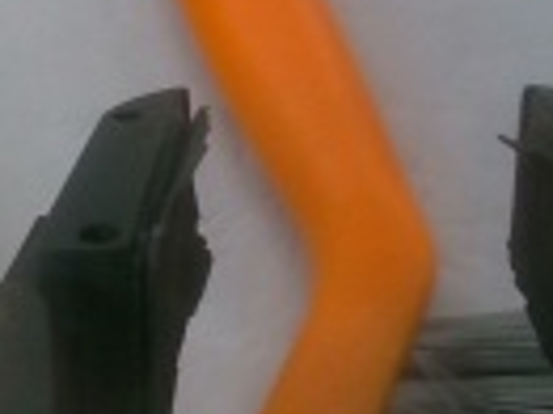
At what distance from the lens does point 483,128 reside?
0.165 meters

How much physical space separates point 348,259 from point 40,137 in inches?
2.42

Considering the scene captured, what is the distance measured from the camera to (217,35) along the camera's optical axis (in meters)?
0.167

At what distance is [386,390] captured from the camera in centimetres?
13.3

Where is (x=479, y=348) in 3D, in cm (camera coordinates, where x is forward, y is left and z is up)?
(14.1, -3.0, -2.1)

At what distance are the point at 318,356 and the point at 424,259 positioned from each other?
0.085 ft

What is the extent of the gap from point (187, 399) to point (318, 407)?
1.16 inches

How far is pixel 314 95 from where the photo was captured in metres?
0.161

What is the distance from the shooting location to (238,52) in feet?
0.540

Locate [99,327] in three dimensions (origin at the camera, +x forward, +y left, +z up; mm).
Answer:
(76, 14, -10)

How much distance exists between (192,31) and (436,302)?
69mm

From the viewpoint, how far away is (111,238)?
0.253 ft

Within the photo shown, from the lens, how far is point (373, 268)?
0.488 feet

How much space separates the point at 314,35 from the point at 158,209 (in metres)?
0.092

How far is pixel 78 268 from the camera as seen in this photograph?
75 mm

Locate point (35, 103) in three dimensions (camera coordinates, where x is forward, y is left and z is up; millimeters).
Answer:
(171, 45, 20)

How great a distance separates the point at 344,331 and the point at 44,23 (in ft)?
0.283

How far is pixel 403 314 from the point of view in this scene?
0.478 ft
